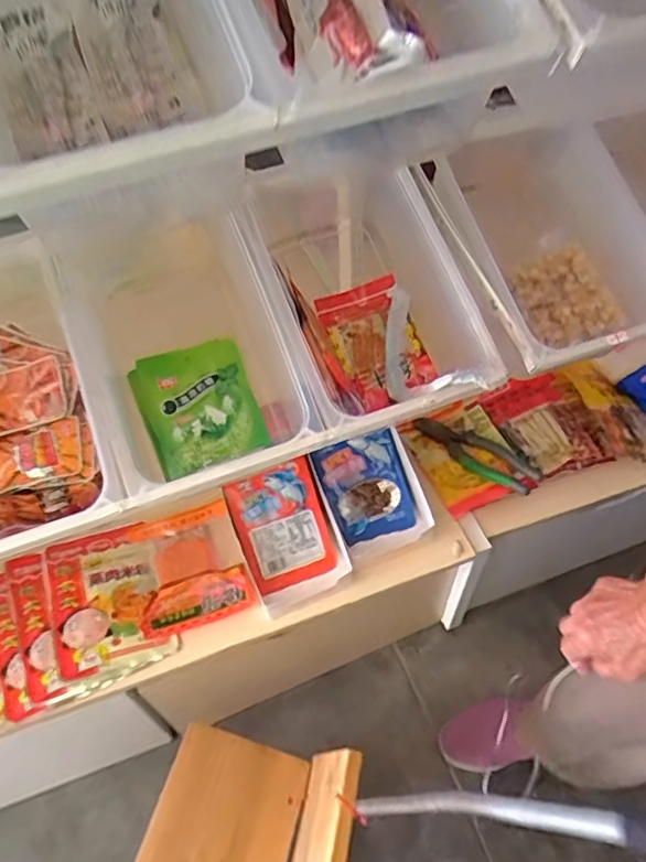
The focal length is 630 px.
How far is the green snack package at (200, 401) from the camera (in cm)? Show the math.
Edge pixels: (177, 349), (219, 463)
True span ≈ 13.4 cm
Span in pixels = √((219 − 177)² + (463 − 349)²) = 121 px
Distance = focal length × true span / span in pixels = 630 × 13.4 / 121 = 69.8 cm
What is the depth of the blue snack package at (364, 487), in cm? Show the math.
Edge pixels: (346, 440), (379, 537)
True span ≈ 13.9 cm
Span in pixels = √((379 − 346)² + (537 − 440)²) = 102 px
Distance = focal length × true span / span in pixels = 630 × 13.9 / 102 = 85.9 cm
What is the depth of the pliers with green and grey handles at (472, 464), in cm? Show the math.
Edge pixels: (414, 420), (539, 480)
True span ≈ 20.1 cm
Span in pixels = √((539 − 414)² + (480 − 420)²) = 139 px
Distance = focal length × true span / span in pixels = 630 × 20.1 / 139 = 91.1 cm
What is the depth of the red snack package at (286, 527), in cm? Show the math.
Edge pixels: (261, 472), (302, 582)
True span ≈ 15.4 cm
Span in pixels = √((302 − 261)² + (582 − 472)²) = 117 px
Distance = focal length × true span / span in pixels = 630 × 15.4 / 117 = 82.9 cm
